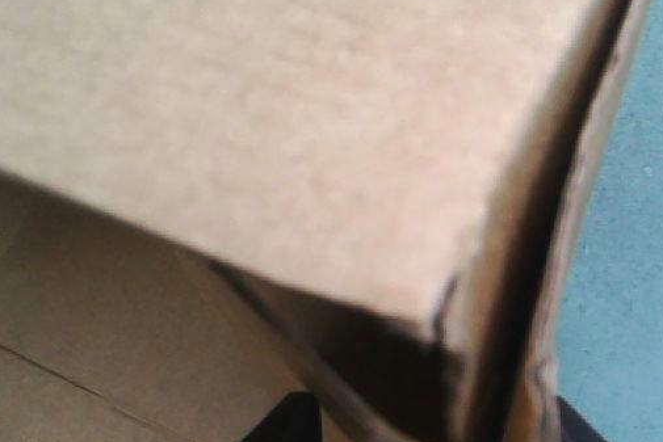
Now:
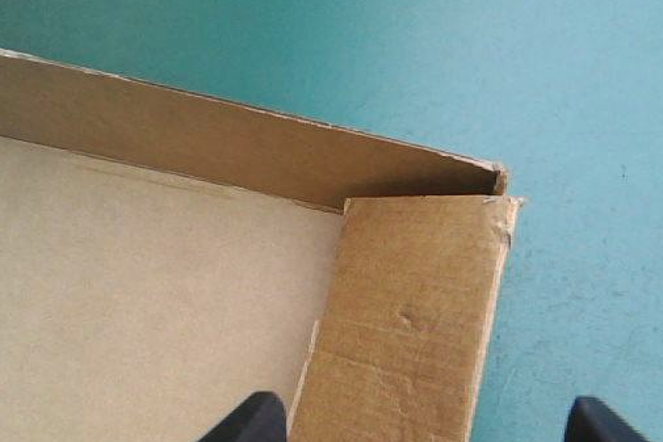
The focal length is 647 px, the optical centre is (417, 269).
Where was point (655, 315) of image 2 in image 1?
out of view
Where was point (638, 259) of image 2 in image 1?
out of view
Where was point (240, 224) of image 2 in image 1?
out of view
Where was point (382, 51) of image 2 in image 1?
out of view
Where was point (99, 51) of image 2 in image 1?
out of view
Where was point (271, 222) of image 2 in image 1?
out of view
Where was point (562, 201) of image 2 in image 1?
out of view
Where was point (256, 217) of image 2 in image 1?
out of view
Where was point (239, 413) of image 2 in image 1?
on the gripper
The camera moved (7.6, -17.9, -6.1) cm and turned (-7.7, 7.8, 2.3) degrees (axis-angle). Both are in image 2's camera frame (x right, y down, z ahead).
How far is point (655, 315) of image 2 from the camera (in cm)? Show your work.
Match in image 1: out of view, so can't triangulate
Depth by eye ≈ 33.9 cm
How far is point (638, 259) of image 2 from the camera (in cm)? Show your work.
Match in image 1: out of view, so can't triangulate
Depth by eye ≈ 34.3 cm
